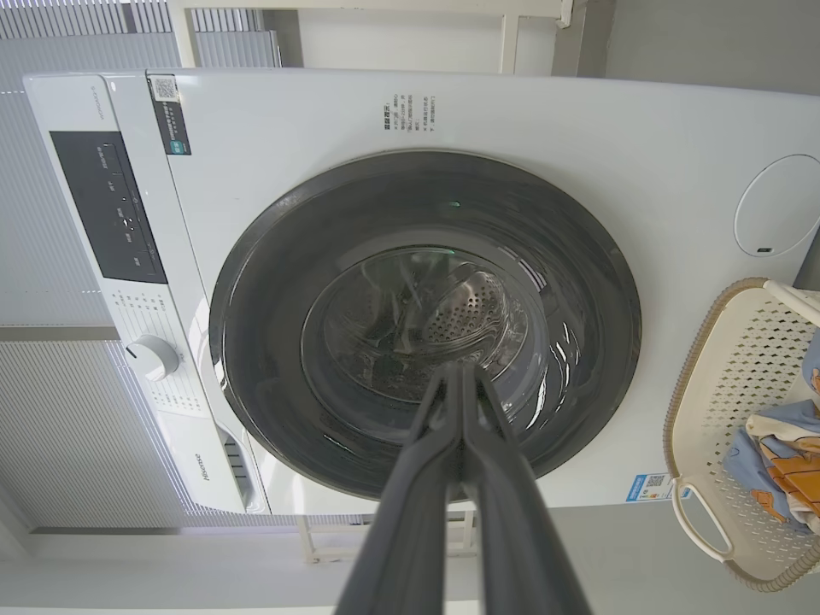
1. Can I get the width of the knob?
~5.3 centimetres
2. Tell me the distance between the camera and the door.
~41.0 centimetres
3. The door is how far from the knob?
~18.0 centimetres
